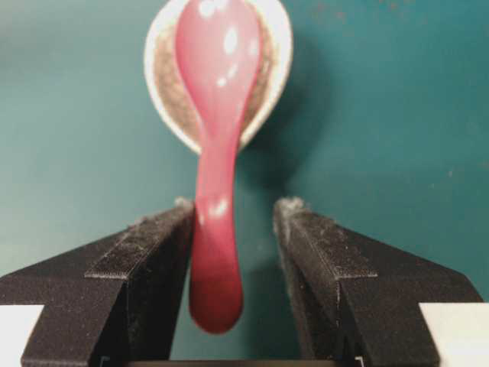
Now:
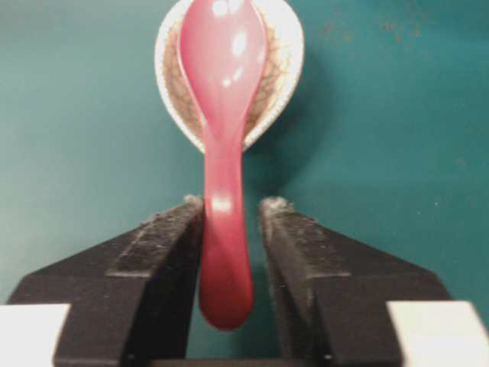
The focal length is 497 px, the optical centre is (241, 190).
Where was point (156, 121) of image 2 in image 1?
[153, 130]
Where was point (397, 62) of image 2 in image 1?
[395, 34]
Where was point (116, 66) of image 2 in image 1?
[109, 78]
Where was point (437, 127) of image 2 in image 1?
[443, 97]
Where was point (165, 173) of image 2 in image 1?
[166, 182]
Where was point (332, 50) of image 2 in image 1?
[326, 31]
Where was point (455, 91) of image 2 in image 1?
[460, 56]
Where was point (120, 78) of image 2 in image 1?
[114, 90]
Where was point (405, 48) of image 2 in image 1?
[402, 18]
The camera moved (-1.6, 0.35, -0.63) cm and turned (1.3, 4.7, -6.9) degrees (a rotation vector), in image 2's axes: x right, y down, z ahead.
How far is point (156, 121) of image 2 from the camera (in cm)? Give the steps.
In image 1: (153, 130)
Lens distortion: small
With the camera's turn undone = (153, 130) rotated by (-1.3, -4.7, 6.9) degrees = (118, 128)
Parallax in x = 118 - 156 = -38 px
Pixels from centre = 118 - 241 = -123 px
Depth = (focal length * move right - pixels from centre * move ahead) / parallax = (497 * (-1.6) - (-123) * (-0.63)) / (-38) = (-795.2 - 77.49) / (-38) = -872.69 / (-38) = 23.0 cm
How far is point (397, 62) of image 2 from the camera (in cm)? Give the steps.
In image 1: (395, 34)
Lens distortion: small
With the camera's turn undone = (395, 34) rotated by (-1.3, -4.7, 6.9) degrees = (367, 66)
Parallax in x = 367 - 397 = -30 px
Pixels from centre = 367 - 241 = 126 px
Depth = (focal length * move right - pixels from centre * move ahead) / parallax = (497 * (-1.6) - 126 * (-0.63)) / (-30) = (-795.2 - (-79.38)) / (-30) = -715.82 / (-30) = 23.9 cm
